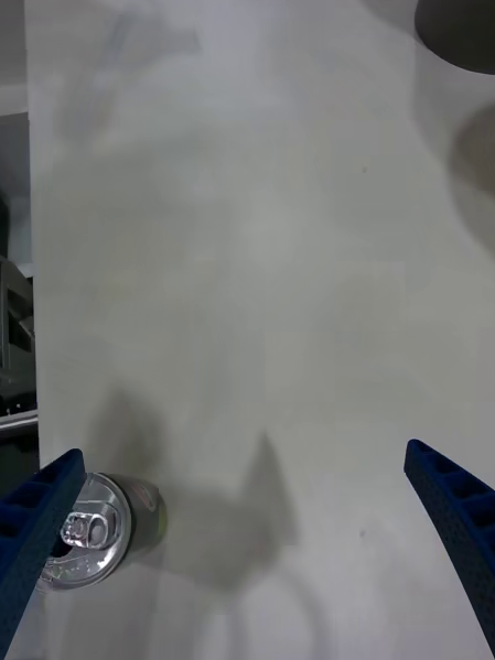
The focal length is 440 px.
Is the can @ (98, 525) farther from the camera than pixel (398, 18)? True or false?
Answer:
False.
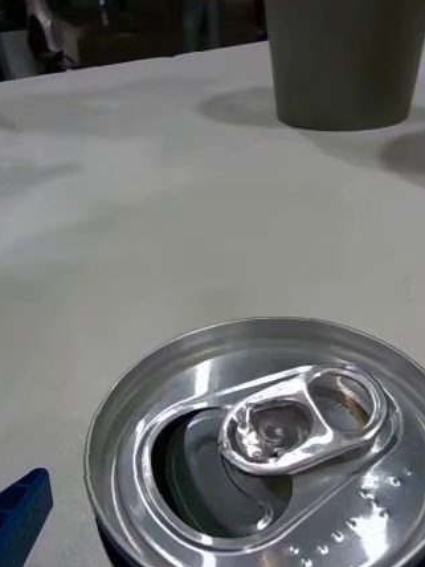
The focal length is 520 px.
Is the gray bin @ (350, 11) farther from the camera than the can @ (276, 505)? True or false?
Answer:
True.
